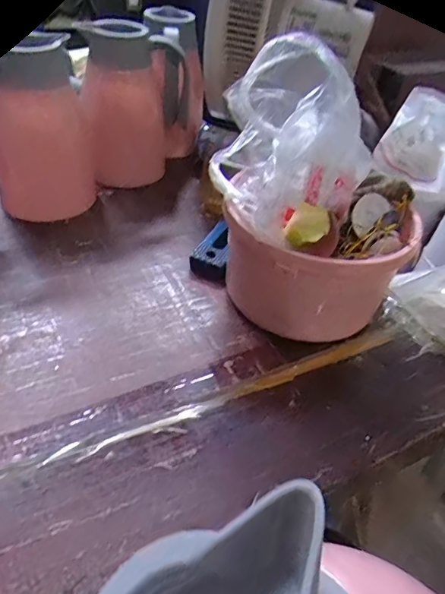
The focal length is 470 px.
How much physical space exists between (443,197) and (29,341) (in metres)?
1.539

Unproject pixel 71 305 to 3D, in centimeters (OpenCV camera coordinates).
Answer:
(-18.3, 1.1, 56.6)

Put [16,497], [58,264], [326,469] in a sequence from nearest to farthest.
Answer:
[16,497]
[326,469]
[58,264]

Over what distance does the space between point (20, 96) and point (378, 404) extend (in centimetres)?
58.5

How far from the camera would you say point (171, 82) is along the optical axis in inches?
29.99

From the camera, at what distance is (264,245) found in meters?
0.467

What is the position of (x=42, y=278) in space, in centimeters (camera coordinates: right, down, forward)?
(-23.1, -2.4, 60.1)

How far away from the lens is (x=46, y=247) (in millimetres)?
651

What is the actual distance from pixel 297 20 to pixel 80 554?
855 mm

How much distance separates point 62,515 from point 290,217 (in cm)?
33.6

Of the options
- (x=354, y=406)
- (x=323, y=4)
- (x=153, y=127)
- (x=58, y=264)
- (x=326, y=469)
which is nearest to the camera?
(x=326, y=469)

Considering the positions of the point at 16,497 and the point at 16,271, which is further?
the point at 16,271

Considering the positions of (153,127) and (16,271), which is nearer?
(16,271)

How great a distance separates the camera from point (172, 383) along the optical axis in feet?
1.616

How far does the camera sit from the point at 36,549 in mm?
360

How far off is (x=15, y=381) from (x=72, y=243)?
0.817 feet

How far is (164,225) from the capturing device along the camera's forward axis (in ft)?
2.353

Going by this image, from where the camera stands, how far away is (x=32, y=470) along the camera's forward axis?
40.5cm

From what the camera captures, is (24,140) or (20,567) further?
(24,140)

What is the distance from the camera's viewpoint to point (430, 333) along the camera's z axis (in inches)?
23.28

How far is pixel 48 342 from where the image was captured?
517 mm

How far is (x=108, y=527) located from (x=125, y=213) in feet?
1.561

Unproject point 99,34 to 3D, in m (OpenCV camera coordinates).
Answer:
(-0.177, -0.375, 0.670)
